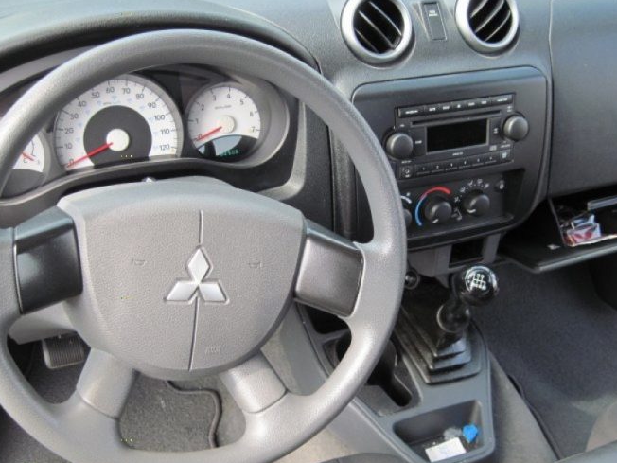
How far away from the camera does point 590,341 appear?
1.91 meters

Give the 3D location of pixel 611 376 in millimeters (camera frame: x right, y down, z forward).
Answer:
(812, 388, 1818)

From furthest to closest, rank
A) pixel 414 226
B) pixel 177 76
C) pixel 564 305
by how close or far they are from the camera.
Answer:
1. pixel 564 305
2. pixel 414 226
3. pixel 177 76

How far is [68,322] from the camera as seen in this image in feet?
2.76

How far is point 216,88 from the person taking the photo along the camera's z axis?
1.03m

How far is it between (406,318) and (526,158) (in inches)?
17.6

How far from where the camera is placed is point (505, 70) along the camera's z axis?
1249 millimetres

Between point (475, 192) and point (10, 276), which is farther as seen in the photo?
point (475, 192)

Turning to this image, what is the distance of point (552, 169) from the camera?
4.51 ft

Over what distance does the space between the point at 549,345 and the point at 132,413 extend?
3.70 feet

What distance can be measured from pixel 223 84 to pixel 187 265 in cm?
35

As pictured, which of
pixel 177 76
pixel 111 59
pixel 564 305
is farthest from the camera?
pixel 564 305

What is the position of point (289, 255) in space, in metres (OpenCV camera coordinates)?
(-0.02, 0.03, 0.84)

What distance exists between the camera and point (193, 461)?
0.80 m

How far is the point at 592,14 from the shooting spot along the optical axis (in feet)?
4.47

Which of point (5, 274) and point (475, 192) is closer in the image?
point (5, 274)

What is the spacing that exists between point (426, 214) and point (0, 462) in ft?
3.66

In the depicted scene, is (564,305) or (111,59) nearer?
(111,59)

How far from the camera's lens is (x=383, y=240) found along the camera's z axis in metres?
0.87

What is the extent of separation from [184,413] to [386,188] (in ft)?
3.45

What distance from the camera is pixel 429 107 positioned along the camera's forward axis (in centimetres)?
118

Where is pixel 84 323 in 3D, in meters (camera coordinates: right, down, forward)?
(-0.26, 0.11, 0.81)

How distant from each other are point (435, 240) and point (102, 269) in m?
0.73
